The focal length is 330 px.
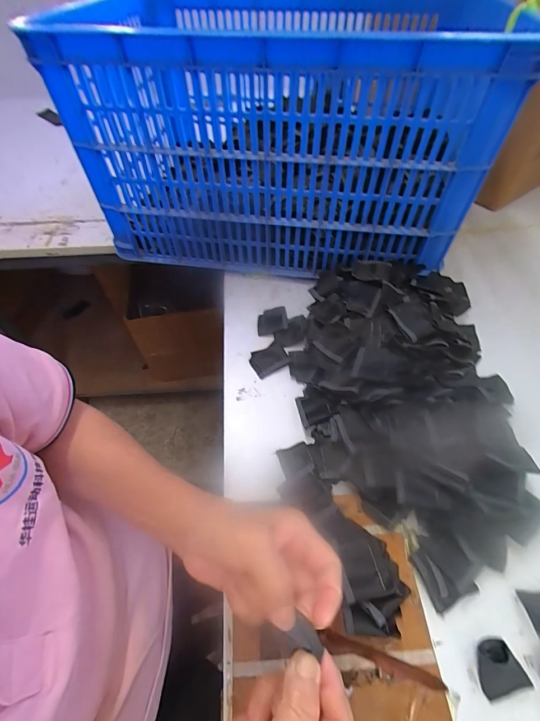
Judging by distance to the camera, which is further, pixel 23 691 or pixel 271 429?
pixel 271 429

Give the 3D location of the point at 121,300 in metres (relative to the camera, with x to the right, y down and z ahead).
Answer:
(-0.564, -0.226, 1.246)

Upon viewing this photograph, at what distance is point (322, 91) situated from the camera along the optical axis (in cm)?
37.1

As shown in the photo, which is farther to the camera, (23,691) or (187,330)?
(187,330)

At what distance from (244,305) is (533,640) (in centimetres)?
51.1

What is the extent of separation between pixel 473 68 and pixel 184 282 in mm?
972

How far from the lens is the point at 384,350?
0.423m

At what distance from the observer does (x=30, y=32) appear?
36.3 centimetres

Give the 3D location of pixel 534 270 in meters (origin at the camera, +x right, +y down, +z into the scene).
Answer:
(0.485, -0.165, 0.602)

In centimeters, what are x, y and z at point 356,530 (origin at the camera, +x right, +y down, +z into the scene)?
(8.9, 17.4, 33.6)

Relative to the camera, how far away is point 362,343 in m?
0.429

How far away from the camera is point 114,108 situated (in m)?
0.421

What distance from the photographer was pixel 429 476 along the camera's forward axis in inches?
13.16

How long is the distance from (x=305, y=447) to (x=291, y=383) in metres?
0.095

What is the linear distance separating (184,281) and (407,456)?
1003mm

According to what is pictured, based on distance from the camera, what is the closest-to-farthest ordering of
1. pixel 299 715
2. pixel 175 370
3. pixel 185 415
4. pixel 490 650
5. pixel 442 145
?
pixel 299 715 < pixel 490 650 < pixel 442 145 < pixel 175 370 < pixel 185 415

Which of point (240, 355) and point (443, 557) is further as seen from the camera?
point (240, 355)

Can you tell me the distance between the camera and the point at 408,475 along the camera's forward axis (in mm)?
340

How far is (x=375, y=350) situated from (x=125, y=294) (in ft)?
3.550

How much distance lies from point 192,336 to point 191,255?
45.3 cm

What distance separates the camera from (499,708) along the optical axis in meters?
0.277

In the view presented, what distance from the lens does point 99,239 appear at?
68.1 centimetres

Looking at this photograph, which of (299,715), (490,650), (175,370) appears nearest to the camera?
(299,715)
